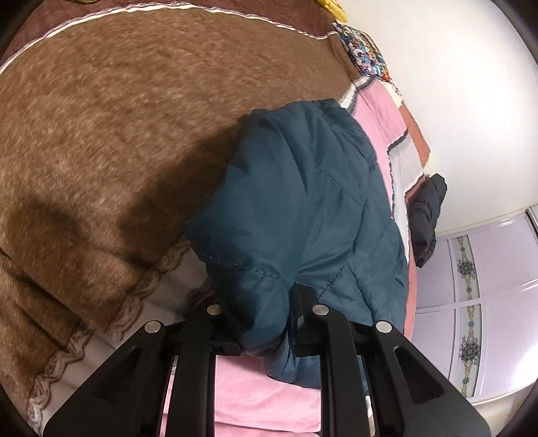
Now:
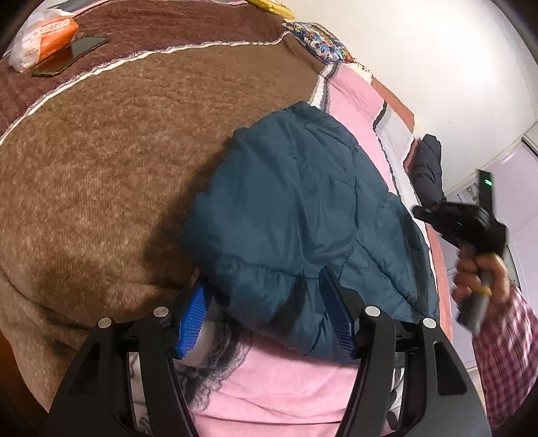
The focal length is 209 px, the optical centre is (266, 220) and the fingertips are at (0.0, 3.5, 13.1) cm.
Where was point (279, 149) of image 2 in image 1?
[304, 144]
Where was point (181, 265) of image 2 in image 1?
[154, 242]
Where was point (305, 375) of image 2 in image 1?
[254, 385]
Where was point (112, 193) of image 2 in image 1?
[102, 141]
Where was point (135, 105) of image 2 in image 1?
[158, 53]
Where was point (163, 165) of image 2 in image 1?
[167, 124]
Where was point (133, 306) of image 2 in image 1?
[92, 278]
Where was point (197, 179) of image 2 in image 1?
[199, 150]
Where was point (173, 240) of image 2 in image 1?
[154, 212]
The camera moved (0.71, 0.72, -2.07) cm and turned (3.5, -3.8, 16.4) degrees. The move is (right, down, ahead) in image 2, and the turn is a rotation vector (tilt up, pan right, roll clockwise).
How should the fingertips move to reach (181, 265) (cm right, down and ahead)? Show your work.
In image 1: (154, 242)
Lens distortion: too large to triangulate
Estimated depth ≈ 15.1 cm
Right of the camera ≈ -6.7 cm
Down from the camera ≈ 3.5 cm
Offset = (right, down, depth) − fingertips = (-6.7, 3.5, 15.1) − (0.0, 3.5, 13.1) = (-6.7, 0.0, 2.0) cm
Between the fingers? no
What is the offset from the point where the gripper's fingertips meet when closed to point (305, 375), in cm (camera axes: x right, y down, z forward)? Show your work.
In image 1: (254, 385)
Lens distortion: too large to triangulate
Estimated depth ≈ 16.9 cm
Right of the camera ≈ 4.0 cm
Down from the camera ≈ 16.0 cm
Offset = (right, down, depth) − fingertips = (4.0, 16.0, 16.9) − (0.0, 3.5, 13.1) = (4.0, 12.5, 3.8) cm
Between the fingers? no
